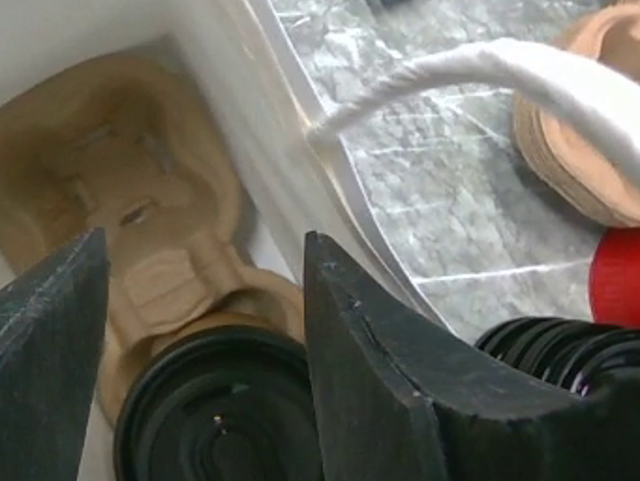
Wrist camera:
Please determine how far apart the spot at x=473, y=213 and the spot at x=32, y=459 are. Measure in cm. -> around 37.2 centimeters
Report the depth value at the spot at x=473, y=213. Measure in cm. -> around 44.3 centimeters
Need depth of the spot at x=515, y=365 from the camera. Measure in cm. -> around 38.0 centimeters
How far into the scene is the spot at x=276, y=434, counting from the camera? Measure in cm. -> around 27.2 centimeters
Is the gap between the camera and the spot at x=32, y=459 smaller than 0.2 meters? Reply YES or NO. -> YES
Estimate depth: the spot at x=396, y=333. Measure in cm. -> around 9.6 centimeters
